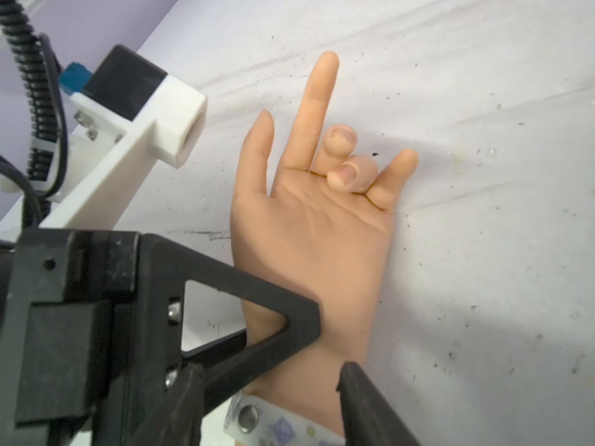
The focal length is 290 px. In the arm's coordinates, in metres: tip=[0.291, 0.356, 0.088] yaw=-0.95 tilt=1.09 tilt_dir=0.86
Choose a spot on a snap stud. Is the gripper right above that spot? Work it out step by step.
Snap stud: at (248, 414)
Going straight down, the gripper lands at: (306, 389)
Offset right in the image ≈ -0.022 m
Offset up in the image ≈ -0.008 m
Image right, in the arm's axes = (cos(yaw), sin(yaw)) = (cos(-0.95), sin(-0.95)) = (0.582, -0.813)
Image up, in the arm's axes = (-sin(yaw), cos(yaw)) = (0.813, 0.582)
Move = offset right * image right + offset up * image up = -0.022 * (0.582, -0.813) + (-0.008) * (0.813, 0.582) = (-0.019, 0.013) m
Target = tip + move = (0.291, 0.356) + (-0.019, 0.013) = (0.272, 0.369) m
Length of the move = sqrt((-0.019)^2 + 0.013^2) = 0.023 m
Lined up (within 0.02 m)? 0.023 >= 0.02, so no
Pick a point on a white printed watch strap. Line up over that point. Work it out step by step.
White printed watch strap: at (285, 435)
Going straight down, the gripper lands at: (306, 389)
Offset right in the image ≈ -0.008 m
Offset up in the image ≈ -0.014 m
Image right, in the arm's axes = (cos(yaw), sin(yaw)) = (cos(-0.95), sin(-0.95)) = (0.582, -0.813)
Image up, in the arm's axes = (-sin(yaw), cos(yaw)) = (0.813, 0.582)
Move = offset right * image right + offset up * image up = -0.008 * (0.582, -0.813) + (-0.014) * (0.813, 0.582) = (-0.016, -0.002) m
Target = tip + move = (0.291, 0.356) + (-0.016, -0.002) = (0.275, 0.354) m
Length of the move = sqrt((-0.016)^2 + (-0.002)^2) = 0.016 m
Already lined up (within 0.02 m)? 0.016 < 0.02, so yes
